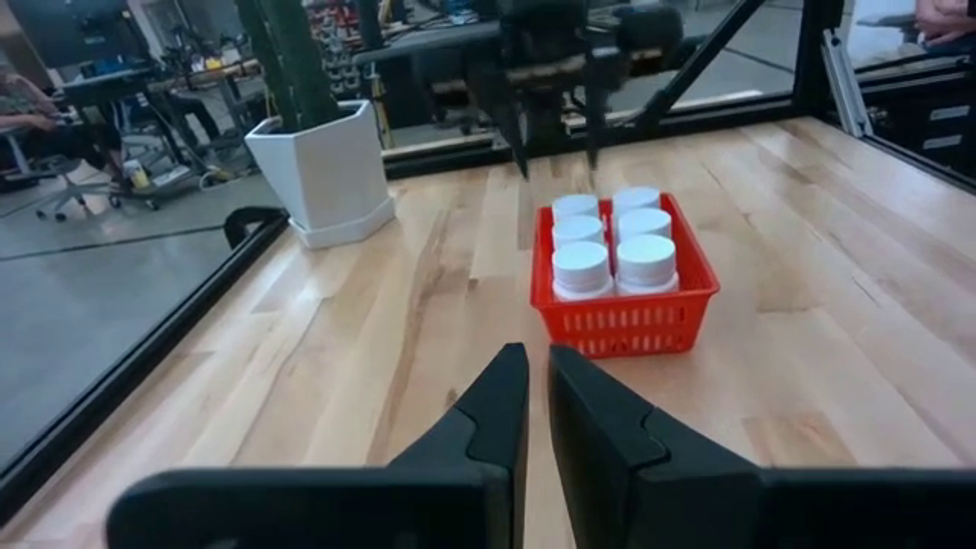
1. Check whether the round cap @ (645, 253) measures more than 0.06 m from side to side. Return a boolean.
false
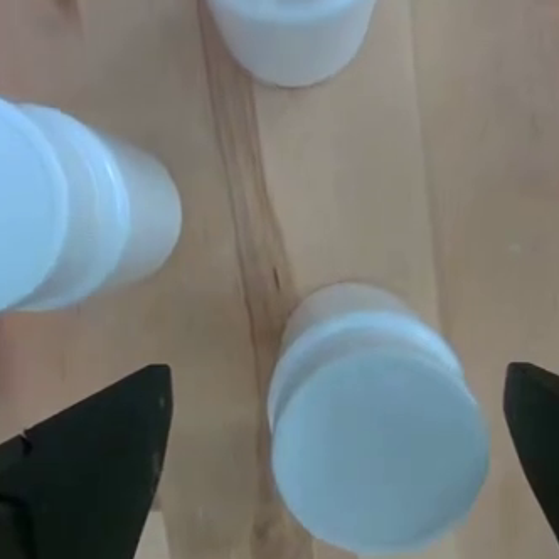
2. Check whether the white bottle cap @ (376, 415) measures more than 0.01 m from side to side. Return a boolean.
true
